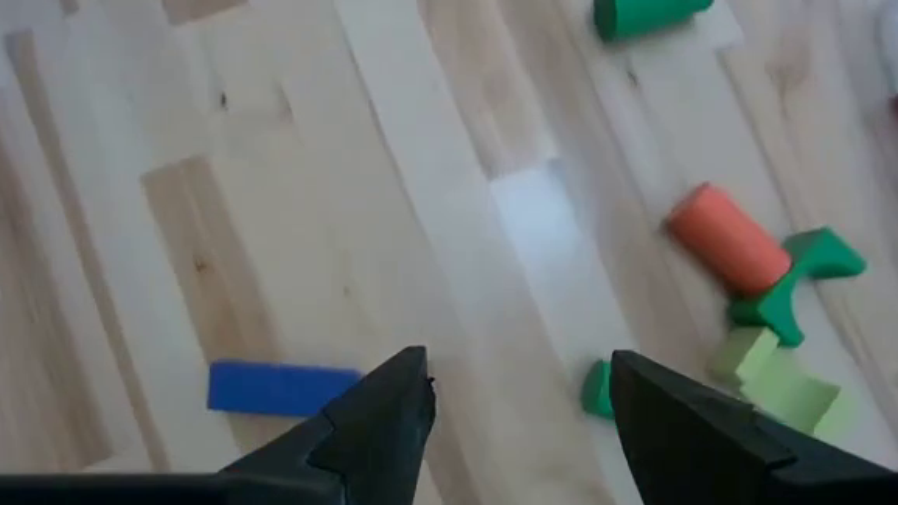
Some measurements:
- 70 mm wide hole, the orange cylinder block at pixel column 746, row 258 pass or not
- Yes.
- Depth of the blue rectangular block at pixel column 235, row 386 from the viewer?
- 254 mm, roughly.
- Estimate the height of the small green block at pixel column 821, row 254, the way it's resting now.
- It stands 30 mm high.
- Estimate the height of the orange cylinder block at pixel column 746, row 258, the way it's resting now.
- Its top is 29 mm up.
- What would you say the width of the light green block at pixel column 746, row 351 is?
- Something like 24 mm.
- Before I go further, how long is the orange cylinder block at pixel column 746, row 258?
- around 61 mm
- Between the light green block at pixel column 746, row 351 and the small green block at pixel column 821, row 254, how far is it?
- approx 64 mm
